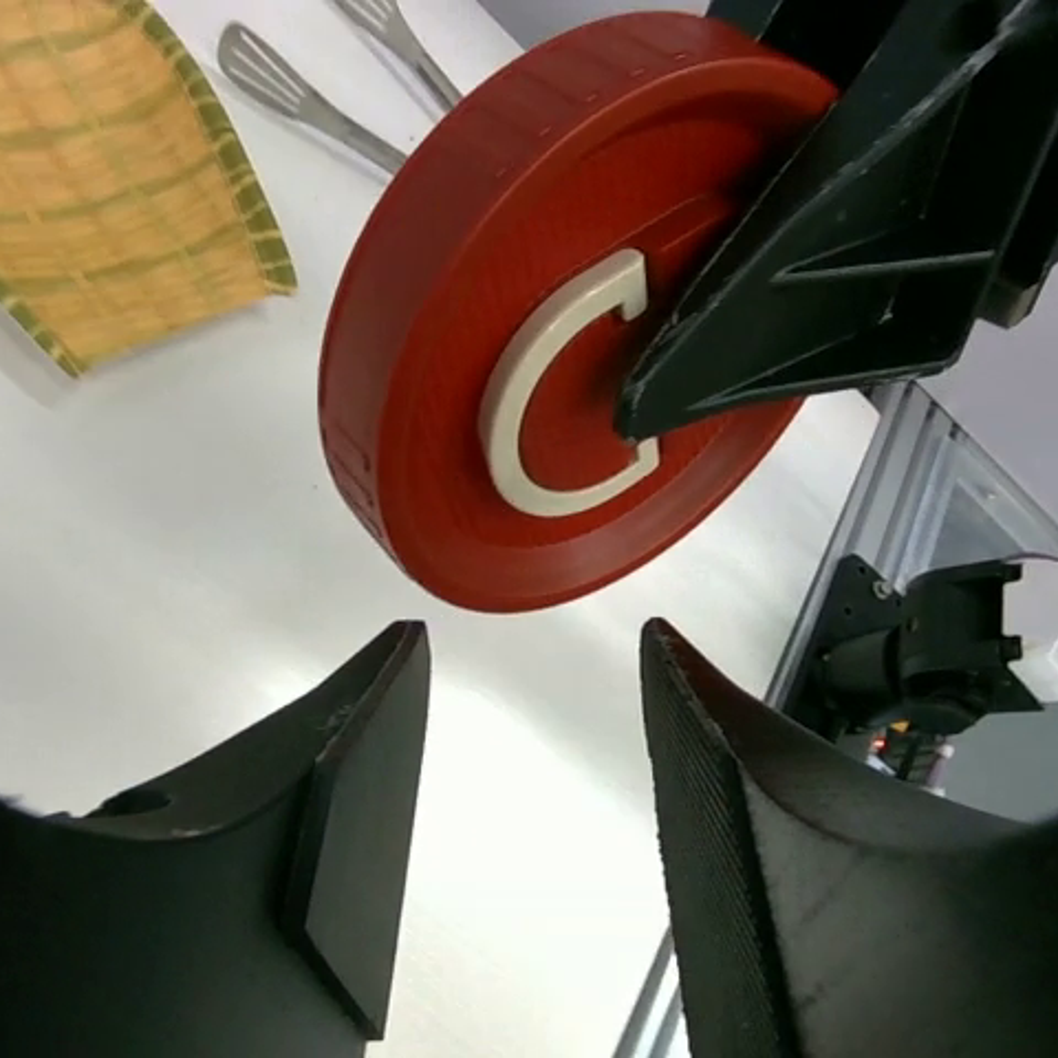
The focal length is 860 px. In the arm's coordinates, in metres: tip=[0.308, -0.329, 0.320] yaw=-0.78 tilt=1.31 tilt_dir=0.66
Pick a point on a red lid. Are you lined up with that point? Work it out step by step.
Red lid: pixel (631, 131)
Where the gripper would land if lowered straight down: (244, 804)
Error right in the image ~ -0.010 m (as if seen from straight overhead; perspective puts the point's pixel right of the landing spot)
Error up in the image ~ 0.060 m
Image right, in the arm's axes = (cos(yaw), sin(yaw)) = (cos(-0.78), sin(-0.78)) = (0.711, -0.703)
Image up, in the arm's axes = (-sin(yaw), cos(yaw)) = (0.703, 0.711)
Move = error right * image right + error up * image up = -0.010 * (0.711, -0.703) + 0.060 * (0.703, 0.711) = (0.035, 0.050) m
New position = tip + move = (0.308, -0.329) + (0.035, 0.050) = (0.343, -0.279) m
Length of the move = sqrt(0.035**2 + 0.050**2) = 0.061 m
Lined up (within 0.02 m)? 0.061 >= 0.02, so no
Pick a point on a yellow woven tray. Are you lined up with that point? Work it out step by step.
Yellow woven tray: pixel (54, 133)
Where the gripper would land if lowered straight down: (244, 804)
Error right in the image ~ -0.145 m
Error up in the image ~ 0.320 m
Image right, in the arm's axes = (cos(yaw), sin(yaw)) = (cos(-0.78), sin(-0.78)) = (0.711, -0.703)
Image up, in the arm's axes = (-sin(yaw), cos(yaw)) = (0.703, 0.711)
Move = error right * image right + error up * image up = -0.145 * (0.711, -0.703) + 0.320 * (0.703, 0.711) = (0.122, 0.329) m
New position = tip + move = (0.308, -0.329) + (0.122, 0.329) = (0.430, 0.000) m
Length of the move = sqrt(0.122**2 + 0.329**2) = 0.351 m
Lined up (within 0.02 m)? 0.351 >= 0.02, so no
